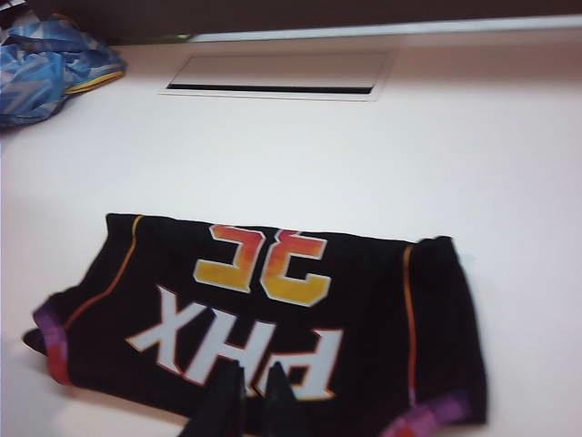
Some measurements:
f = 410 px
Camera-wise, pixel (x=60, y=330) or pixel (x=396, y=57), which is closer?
pixel (x=60, y=330)

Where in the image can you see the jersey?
(x=265, y=310)

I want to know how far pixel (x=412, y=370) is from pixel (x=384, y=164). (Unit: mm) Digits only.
245

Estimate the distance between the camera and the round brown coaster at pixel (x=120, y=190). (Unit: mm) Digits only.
not in frame

